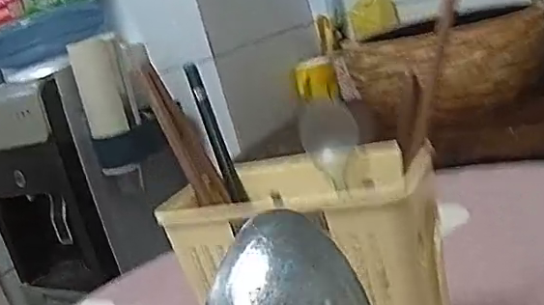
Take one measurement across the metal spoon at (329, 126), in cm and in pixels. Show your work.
Actual size ≈ 3.8 cm
Edges: (317, 167), (337, 101)
Apparent size = √((337 - 317)² + (167 - 101)²) = 69 px
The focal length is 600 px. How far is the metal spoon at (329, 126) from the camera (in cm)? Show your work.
Depth = focal length × actual size / apparent size = 600 × 3.8 / 69 = 33.0 cm
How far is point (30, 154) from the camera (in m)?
1.01
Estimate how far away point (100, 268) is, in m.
1.07
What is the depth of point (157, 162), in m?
1.17
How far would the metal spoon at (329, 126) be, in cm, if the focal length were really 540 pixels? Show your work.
Depth = focal length × actual size / apparent size = 540 × 3.8 / 69 = 29.7 cm
